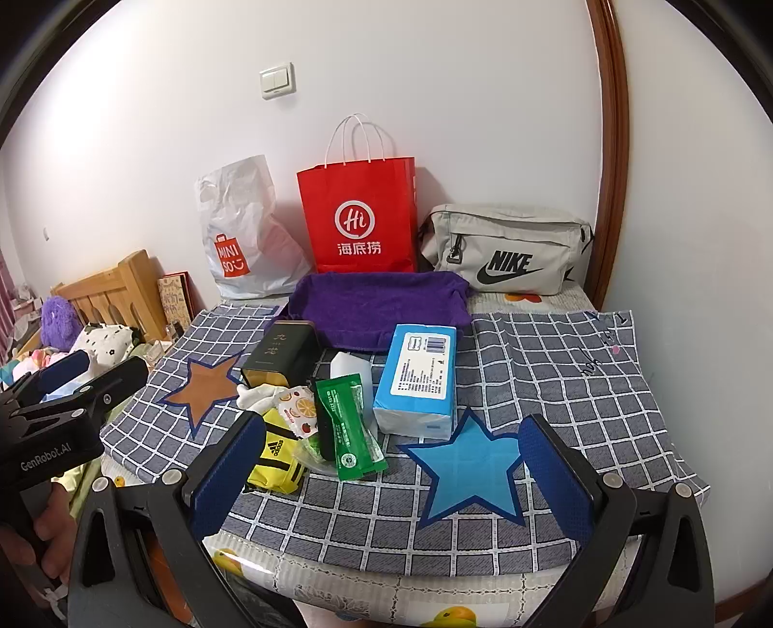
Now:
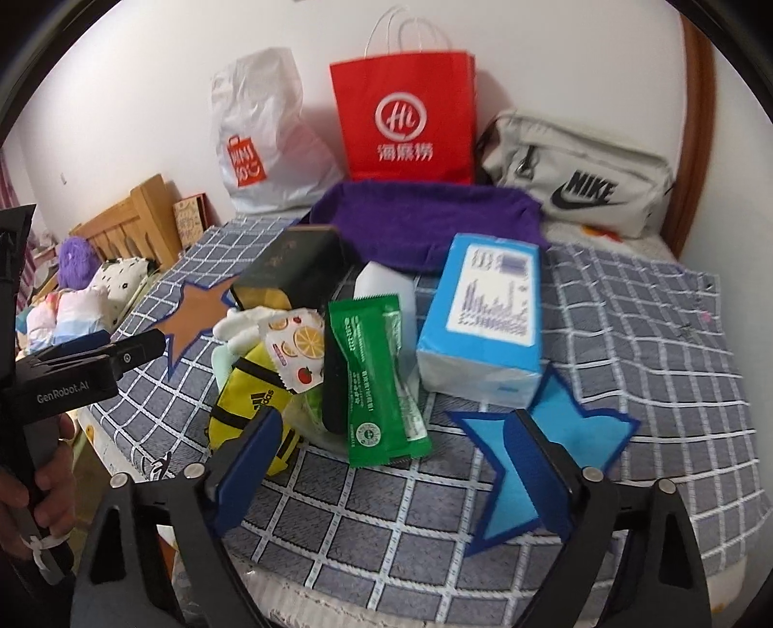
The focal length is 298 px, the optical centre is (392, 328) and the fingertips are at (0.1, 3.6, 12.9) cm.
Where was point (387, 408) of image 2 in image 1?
[358, 443]
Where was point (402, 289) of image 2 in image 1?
[362, 369]
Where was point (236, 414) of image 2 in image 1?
[263, 457]
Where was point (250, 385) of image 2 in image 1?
[266, 437]
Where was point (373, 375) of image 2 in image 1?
[348, 425]
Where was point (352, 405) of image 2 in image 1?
[337, 443]
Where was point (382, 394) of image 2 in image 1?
[354, 436]
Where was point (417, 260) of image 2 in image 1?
[371, 343]
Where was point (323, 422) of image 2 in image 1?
[320, 455]
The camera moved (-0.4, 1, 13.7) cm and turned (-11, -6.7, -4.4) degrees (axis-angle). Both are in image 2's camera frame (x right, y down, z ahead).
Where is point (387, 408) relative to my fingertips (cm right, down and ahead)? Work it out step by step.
In image 1: (358, 443)
Lens distortion: too large to triangulate
Depth ≈ 19.5 cm
Right of the camera = (x - centre x) * depth / focal length = (387 - 392) * 19.5 / 298 = -0.3 cm
Down from the camera = (y - centre y) * depth / focal length = (408 - 328) * 19.5 / 298 = 5.2 cm
Offset = (right, down, depth) - fingertips = (-0.3, 5.2, 19.5) - (0.1, 3.6, 12.9) = (-0.4, 1.6, 6.6) cm
Between the fingers? no
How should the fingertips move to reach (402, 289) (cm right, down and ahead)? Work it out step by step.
In image 1: (362, 369)
Lens distortion: small
Without the rotation = (362, 369) rotated by (11, 6.7, 4.4) degrees = (396, 310)
Shift in y = 310 - 289 = 21 px
Pixels from centre = 310 - 328 = -18 px
Depth = (focal length * move down - pixels from centre * move ahead) / shift = (298 * 1 - (-18) * 13.7) / 21 = (298 - (-246.6)) / 21 = 544.6 / 21 = 25.9 cm
Right of the camera = (x - centre x) * depth / focal length = (402 - 392) * 25.9 / 298 = 0.9 cm
Down from the camera = (y - centre y) * depth / focal length = (289 - 328) * 25.9 / 298 = -3.4 cm
Offset = (right, down, depth) - fingertips = (0.9, -3.4, 25.9) - (0.1, 3.6, 12.9) = (0.8, -7.0, 13.0) cm
Between the fingers? no
